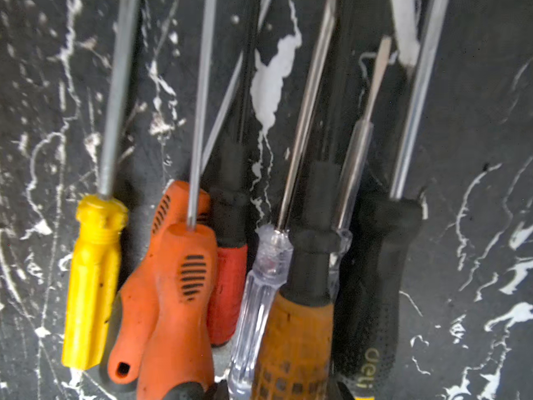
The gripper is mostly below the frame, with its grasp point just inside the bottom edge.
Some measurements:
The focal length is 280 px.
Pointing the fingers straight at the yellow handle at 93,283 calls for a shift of 7.0 cm to the left and 2.7 cm up.
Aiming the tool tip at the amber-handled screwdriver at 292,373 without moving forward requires 0.4 cm to the right and 1.2 cm up.
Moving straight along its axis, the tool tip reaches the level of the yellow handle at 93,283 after 2.3 cm.
